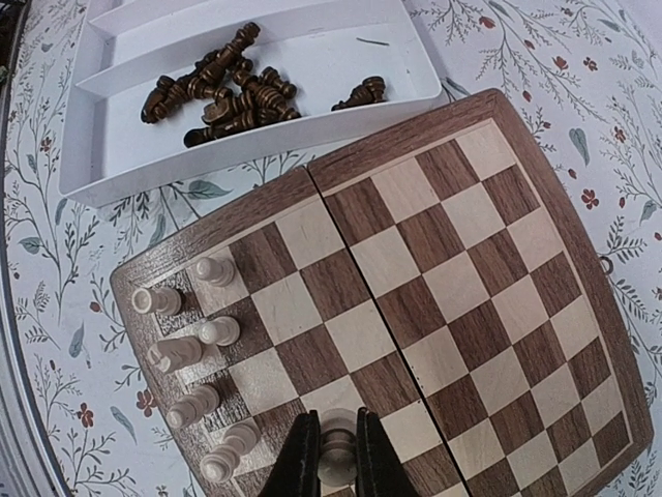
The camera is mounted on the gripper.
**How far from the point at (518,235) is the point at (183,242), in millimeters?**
My estimate is 196 millimeters.

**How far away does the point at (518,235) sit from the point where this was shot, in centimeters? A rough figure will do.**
19 centimeters from the camera.

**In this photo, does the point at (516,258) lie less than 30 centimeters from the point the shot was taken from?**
yes

